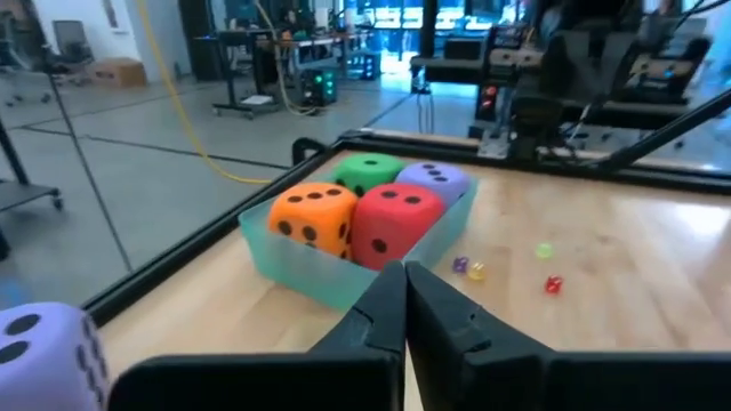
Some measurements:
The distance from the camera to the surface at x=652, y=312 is 35.7 centimetres.
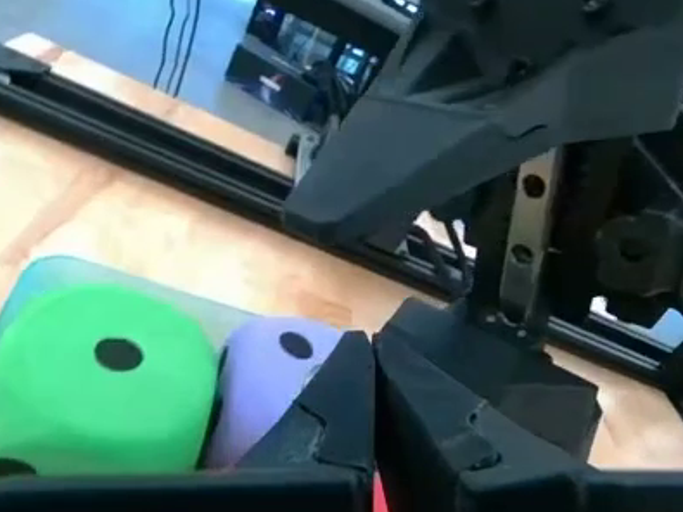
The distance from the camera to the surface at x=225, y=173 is 50.0 centimetres.
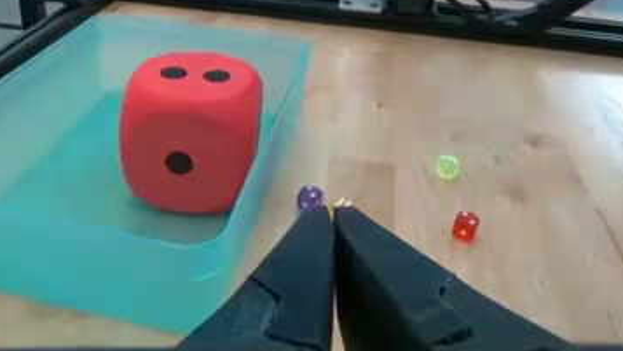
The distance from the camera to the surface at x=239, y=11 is 66.4 centimetres.
